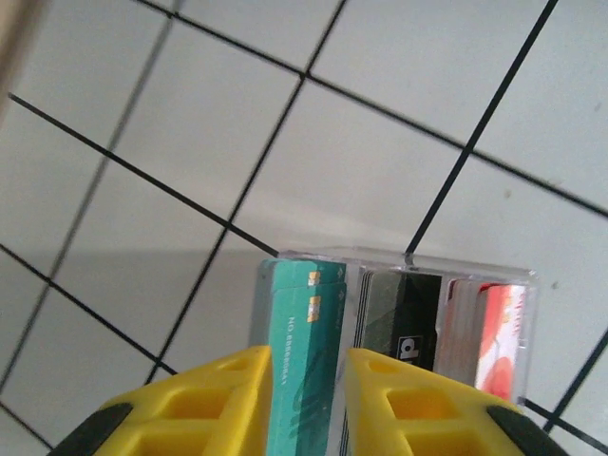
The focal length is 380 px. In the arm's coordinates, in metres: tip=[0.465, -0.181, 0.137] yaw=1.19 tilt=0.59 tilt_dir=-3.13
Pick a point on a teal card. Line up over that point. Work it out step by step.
Teal card: at (294, 313)
Spot straight below the gripper: (345, 323)
Error right in the picture ≈ -0.018 m
Error up in the picture ≈ 0.006 m
Picture right, in the arm's axes = (cos(yaw), sin(yaw)) = (cos(1.19), sin(1.19)) = (0.372, 0.928)
Picture up, in the arm's axes = (-sin(yaw), cos(yaw)) = (-0.928, 0.372)
Move = error right × picture right + error up × picture up = -0.018 × (0.372, 0.928) + 0.006 × (-0.928, 0.372) = (-0.012, -0.014) m
Goal = tip + move = (0.465, -0.181) + (-0.012, -0.014) = (0.453, -0.195) m
Length of the move = √((-0.012)² + (-0.014)²) = 0.018 m
Lined up before moving (within 0.02 m)? 0.018 < 0.02, so yes
